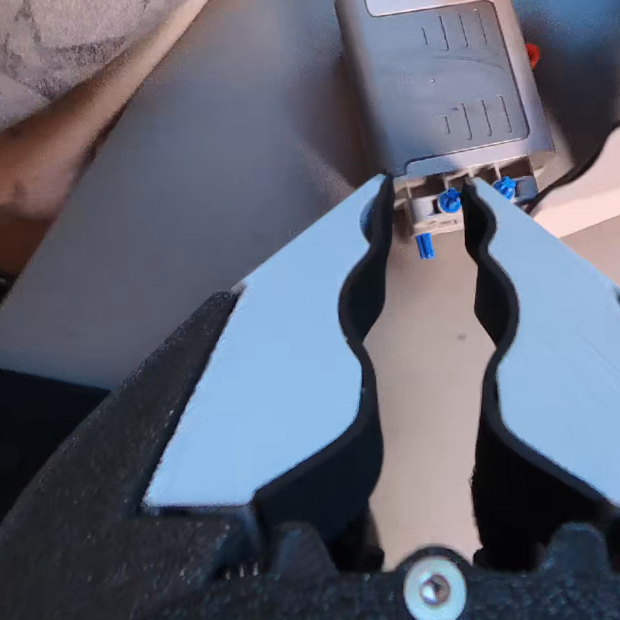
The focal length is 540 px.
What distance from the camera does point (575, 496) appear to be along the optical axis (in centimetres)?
6.2

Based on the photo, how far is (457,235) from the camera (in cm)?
17.7

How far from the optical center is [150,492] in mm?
74

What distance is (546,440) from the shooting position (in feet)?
0.22

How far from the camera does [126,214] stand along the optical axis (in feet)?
0.64

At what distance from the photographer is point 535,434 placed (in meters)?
0.07
